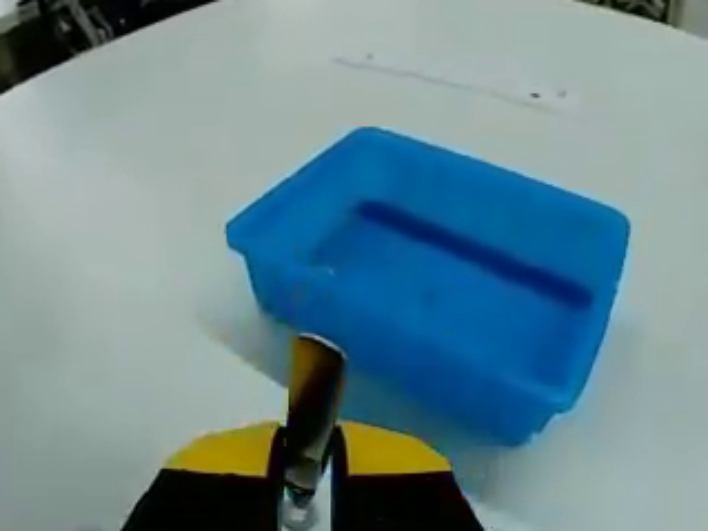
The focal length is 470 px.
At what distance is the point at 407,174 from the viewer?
0.272m

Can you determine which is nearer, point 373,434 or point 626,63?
point 373,434

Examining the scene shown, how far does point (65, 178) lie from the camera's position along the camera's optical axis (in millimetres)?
346

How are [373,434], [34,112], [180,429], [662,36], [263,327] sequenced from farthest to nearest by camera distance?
[662,36] → [34,112] → [263,327] → [180,429] → [373,434]

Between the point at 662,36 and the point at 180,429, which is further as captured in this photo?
the point at 662,36

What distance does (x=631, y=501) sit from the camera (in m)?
0.159

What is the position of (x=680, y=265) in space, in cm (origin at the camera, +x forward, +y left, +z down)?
(25.5, -21.4, 0.9)

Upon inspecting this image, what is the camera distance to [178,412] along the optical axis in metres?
0.201

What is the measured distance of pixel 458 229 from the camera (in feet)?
0.882

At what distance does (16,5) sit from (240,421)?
210.5 centimetres

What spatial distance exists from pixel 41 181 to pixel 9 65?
240.6cm

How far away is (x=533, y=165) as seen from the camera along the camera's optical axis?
1.106ft

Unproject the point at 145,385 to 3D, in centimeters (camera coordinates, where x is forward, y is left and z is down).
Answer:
(21.0, 10.0, 6.2)

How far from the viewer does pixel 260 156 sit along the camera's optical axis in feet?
1.168

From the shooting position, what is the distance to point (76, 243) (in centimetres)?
28.6

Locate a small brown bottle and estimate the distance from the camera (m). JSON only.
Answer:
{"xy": [314, 398], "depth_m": 0.093}

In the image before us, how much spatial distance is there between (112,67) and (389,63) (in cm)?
38.7

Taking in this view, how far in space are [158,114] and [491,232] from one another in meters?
0.346

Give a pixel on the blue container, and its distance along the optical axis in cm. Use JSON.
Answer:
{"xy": [411, 347], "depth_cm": 18.1}
